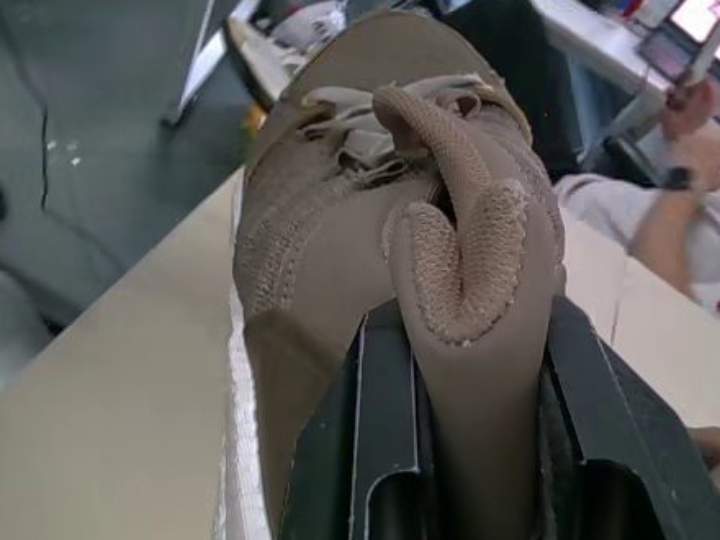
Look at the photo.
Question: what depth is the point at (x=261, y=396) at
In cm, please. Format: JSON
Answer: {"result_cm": 10.7}

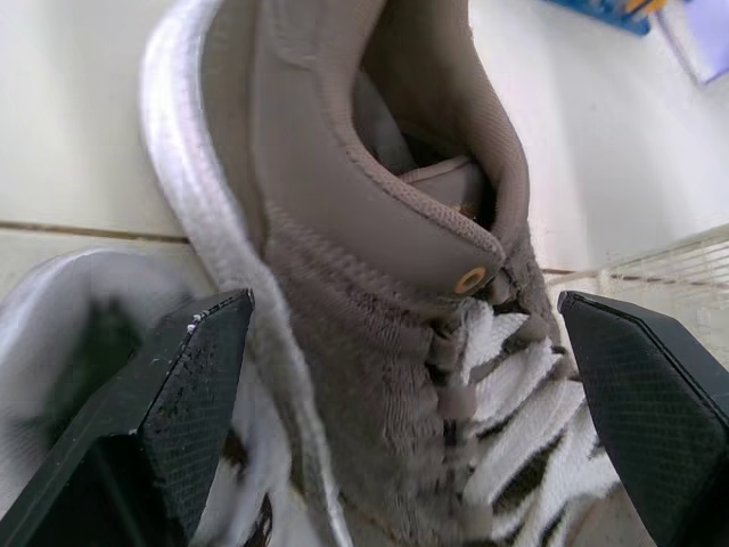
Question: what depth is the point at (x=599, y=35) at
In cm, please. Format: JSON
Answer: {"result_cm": 35.9}

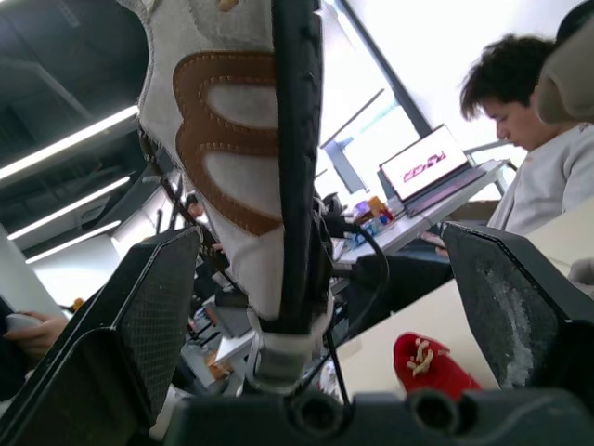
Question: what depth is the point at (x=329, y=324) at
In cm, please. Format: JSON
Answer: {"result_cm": 29.0}

